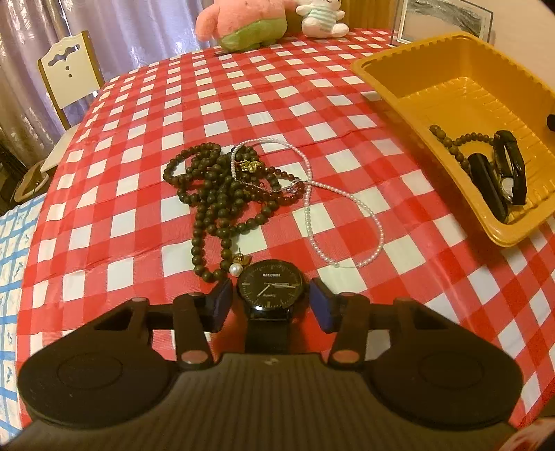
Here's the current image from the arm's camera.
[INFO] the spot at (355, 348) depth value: 2.5in
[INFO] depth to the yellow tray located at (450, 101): 10.0in
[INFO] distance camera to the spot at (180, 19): 39.4in
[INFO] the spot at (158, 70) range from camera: 18.0in
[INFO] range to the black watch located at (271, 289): 5.6in
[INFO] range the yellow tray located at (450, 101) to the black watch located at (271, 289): 12.9in
